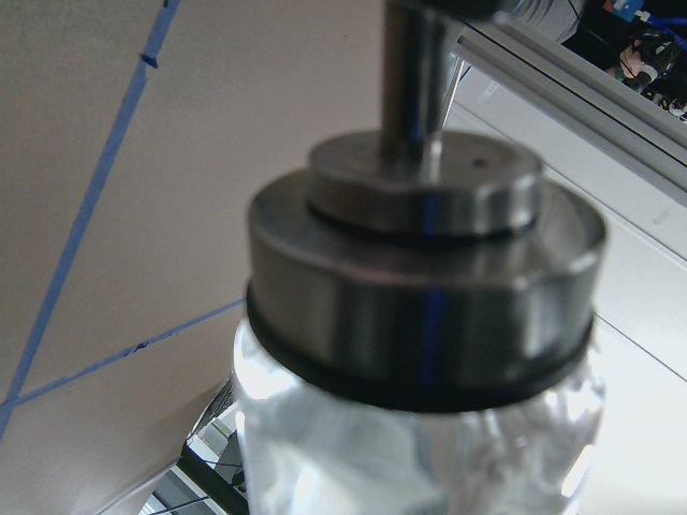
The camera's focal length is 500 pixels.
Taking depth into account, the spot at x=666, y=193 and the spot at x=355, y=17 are 355 mm apart.
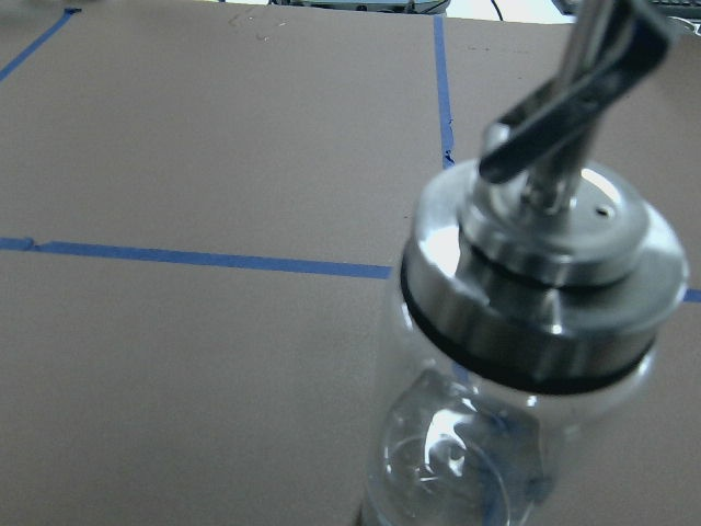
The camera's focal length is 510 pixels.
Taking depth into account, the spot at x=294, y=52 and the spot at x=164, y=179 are 223 mm apart.
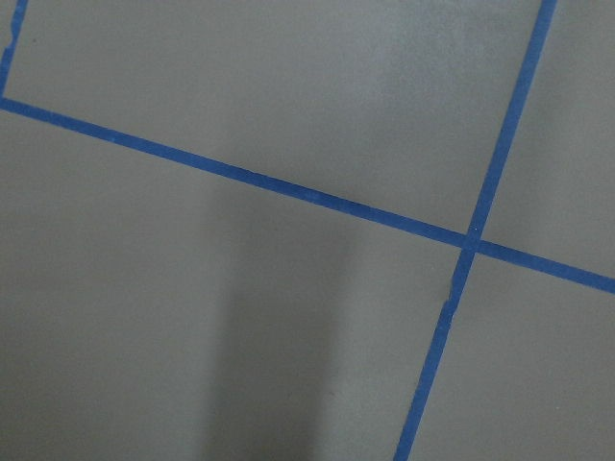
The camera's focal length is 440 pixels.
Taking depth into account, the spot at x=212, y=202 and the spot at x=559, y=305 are 264 mm apart.
